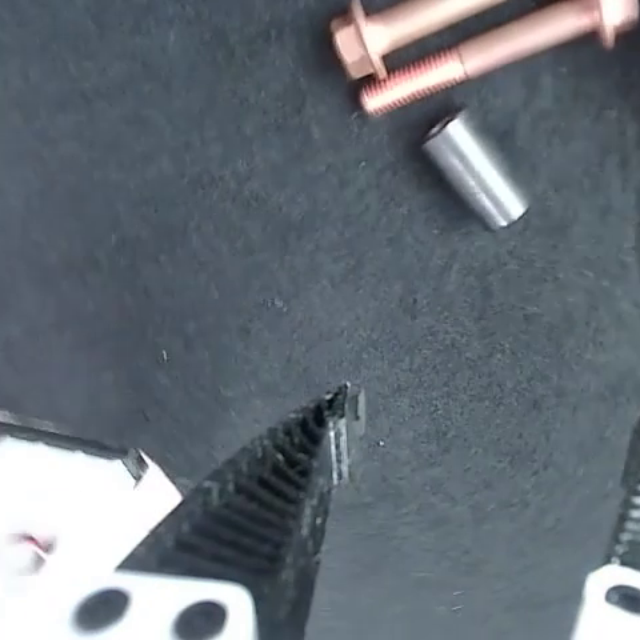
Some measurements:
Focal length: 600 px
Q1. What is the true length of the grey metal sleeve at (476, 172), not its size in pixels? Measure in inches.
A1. 1.6 inches.

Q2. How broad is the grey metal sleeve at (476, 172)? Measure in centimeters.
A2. roughly 1.7 centimeters

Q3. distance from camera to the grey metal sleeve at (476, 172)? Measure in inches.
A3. 7.6 inches from the camera.

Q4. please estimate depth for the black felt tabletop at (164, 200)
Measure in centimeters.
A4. Looks like 20.1 centimeters.

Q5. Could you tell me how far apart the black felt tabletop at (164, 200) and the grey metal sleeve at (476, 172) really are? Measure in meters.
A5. The distance is about 0.103 meters.

